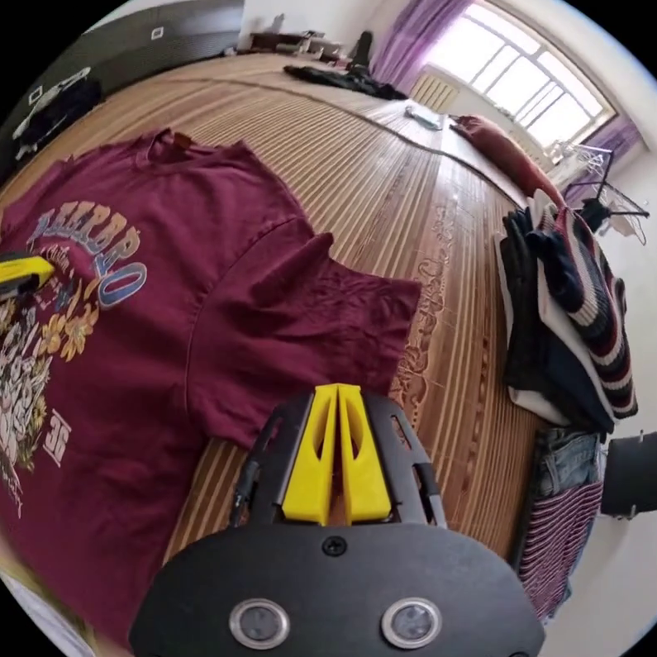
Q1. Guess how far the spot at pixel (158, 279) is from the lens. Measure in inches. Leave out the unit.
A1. 9.6

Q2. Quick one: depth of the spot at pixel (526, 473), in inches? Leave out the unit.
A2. 10.0

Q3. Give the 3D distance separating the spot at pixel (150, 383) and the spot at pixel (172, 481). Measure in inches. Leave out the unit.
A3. 4.2

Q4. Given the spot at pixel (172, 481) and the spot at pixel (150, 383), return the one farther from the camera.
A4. spot at pixel (150, 383)

